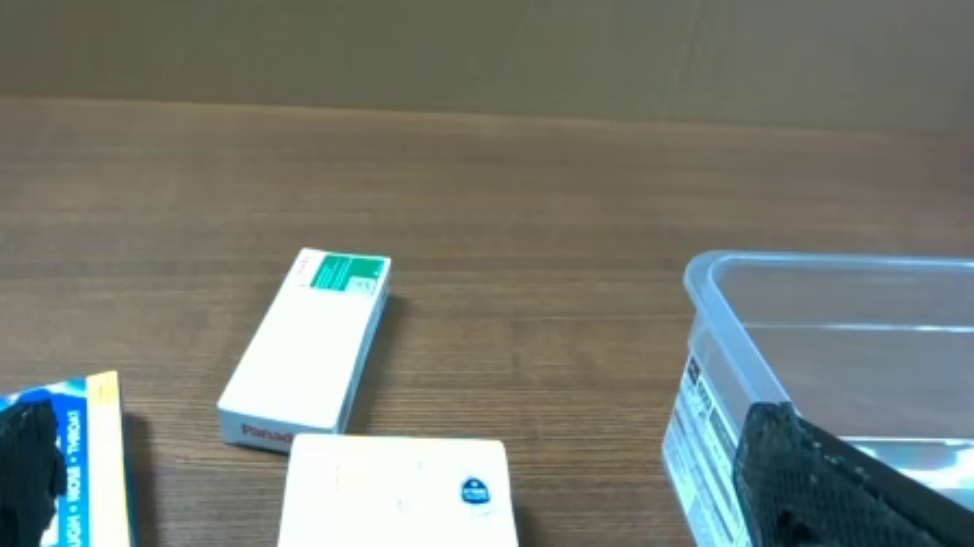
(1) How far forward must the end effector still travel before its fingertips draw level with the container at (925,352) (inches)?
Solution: approx. 6.5 in
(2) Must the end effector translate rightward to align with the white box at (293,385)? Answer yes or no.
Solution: no
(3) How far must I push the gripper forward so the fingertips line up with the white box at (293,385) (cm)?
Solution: approx. 16.2 cm
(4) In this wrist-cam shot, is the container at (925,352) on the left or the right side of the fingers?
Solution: right
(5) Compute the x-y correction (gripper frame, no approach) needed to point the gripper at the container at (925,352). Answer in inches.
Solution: 8.8 in to the right and 4.8 in down
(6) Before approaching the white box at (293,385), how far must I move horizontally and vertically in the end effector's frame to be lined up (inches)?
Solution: 1.8 in to the left and 5.3 in down
